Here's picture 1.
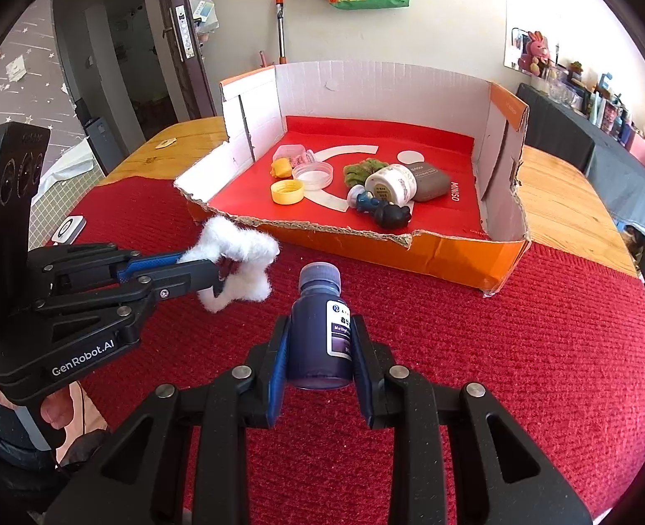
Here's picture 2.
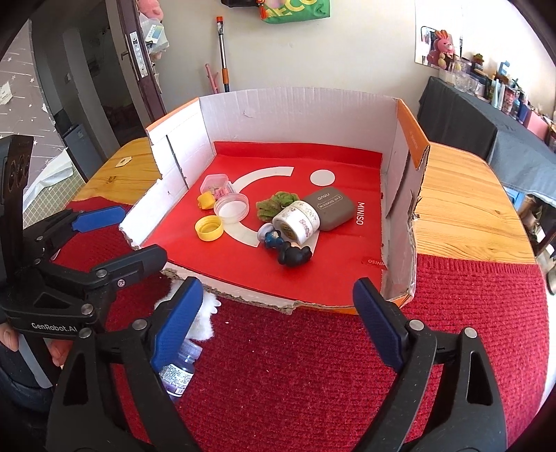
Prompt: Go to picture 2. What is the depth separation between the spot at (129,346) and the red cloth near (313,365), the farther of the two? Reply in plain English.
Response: Behind the spot at (129,346), at a greater camera distance, sits the red cloth near (313,365), by 3.2 in.

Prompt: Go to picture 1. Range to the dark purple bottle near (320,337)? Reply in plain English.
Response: Looking through the camera, the dark purple bottle near (320,337) is about 3.9 in away.

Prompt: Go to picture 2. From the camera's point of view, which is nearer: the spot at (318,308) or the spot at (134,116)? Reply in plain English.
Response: In the depth comparison of the spot at (318,308) and the spot at (134,116), the closer one is the spot at (318,308).

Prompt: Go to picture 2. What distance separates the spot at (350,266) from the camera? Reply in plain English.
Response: Measured from the camera, the spot at (350,266) is 7.0 in away.

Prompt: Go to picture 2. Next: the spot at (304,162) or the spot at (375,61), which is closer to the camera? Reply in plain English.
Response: Between the spot at (304,162) and the spot at (375,61), the one that comes first in depth is the spot at (304,162).

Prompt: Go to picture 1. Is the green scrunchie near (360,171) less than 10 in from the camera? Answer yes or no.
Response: Yes.

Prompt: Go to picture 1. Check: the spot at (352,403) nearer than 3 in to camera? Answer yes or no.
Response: No.

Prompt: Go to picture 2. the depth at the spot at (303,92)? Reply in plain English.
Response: The spot at (303,92) is at a depth of 9.2 in.

